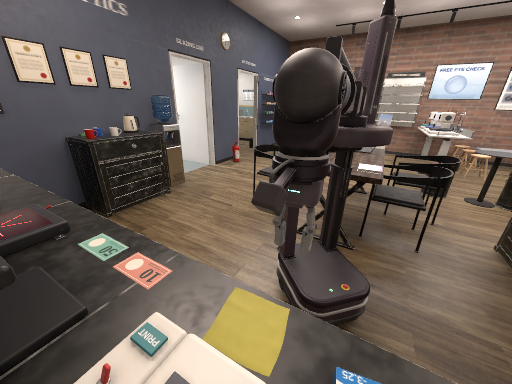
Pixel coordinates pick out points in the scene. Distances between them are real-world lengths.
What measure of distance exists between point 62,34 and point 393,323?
3948 mm

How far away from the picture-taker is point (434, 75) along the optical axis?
212.66 inches

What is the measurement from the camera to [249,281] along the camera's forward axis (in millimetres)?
1682

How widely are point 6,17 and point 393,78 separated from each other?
287.27 inches

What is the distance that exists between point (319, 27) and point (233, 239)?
19.975 ft

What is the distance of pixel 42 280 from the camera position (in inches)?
18.31

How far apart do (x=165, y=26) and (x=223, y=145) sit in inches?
91.96

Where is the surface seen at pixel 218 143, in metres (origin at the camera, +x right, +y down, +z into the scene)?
(-0.841, -1.088, 4.812)

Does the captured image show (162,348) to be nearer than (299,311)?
Yes

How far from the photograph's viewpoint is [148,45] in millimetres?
3046

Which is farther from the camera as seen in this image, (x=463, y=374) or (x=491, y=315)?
(x=491, y=315)

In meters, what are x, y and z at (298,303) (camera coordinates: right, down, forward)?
(0.256, 0.671, 1.291)

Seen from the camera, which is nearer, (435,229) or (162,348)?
(162,348)

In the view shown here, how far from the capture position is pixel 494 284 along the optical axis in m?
1.709

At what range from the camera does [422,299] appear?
1.559 m

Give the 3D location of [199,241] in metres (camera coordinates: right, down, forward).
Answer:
(-0.567, 0.497, 2.154)

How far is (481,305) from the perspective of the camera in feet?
4.996

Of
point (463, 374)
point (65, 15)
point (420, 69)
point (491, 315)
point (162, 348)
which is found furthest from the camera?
point (420, 69)

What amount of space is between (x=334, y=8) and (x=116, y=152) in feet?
16.572

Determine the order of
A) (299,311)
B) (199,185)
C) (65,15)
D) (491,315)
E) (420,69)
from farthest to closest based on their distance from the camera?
(420,69), (199,185), (65,15), (491,315), (299,311)

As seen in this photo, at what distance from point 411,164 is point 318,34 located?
551.6cm

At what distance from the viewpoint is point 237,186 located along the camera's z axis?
361.2 centimetres

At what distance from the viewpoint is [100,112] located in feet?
8.869
